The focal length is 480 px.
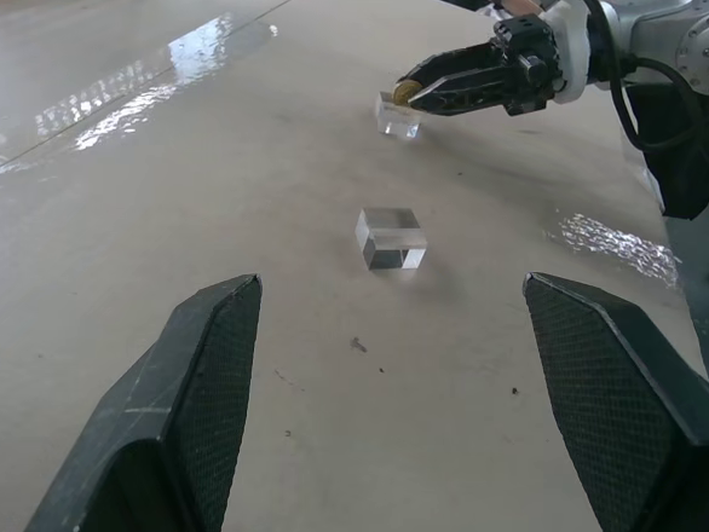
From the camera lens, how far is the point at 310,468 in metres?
0.170

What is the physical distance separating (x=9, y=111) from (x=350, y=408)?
0.271m

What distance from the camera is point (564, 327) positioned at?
0.087 meters

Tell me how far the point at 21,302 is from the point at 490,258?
235mm

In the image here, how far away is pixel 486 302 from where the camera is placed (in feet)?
0.835

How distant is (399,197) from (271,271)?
10.7 cm

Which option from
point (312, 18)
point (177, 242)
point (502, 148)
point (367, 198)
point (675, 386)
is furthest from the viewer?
point (312, 18)

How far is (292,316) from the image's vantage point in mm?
219

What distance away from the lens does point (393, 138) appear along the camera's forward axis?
1.162 feet

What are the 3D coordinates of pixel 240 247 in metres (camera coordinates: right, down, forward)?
(-0.058, -0.010, 0.242)

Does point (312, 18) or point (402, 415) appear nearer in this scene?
point (402, 415)

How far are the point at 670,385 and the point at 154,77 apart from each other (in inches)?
14.63

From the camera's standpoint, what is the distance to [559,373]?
88mm

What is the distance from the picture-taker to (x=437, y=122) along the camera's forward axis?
1.269ft

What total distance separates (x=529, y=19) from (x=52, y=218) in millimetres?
311

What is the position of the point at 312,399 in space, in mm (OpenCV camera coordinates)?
(-17, 53, 191)

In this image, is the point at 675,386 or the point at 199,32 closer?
the point at 675,386

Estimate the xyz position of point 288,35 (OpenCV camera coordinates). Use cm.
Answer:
(-6.3, -22.1, 45.3)

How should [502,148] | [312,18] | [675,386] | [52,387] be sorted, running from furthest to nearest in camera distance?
[312,18]
[502,148]
[52,387]
[675,386]

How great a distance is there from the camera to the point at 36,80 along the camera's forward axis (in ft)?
1.018

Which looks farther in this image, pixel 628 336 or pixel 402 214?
pixel 402 214

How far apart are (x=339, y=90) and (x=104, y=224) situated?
9.06 inches

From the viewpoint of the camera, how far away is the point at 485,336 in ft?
0.779
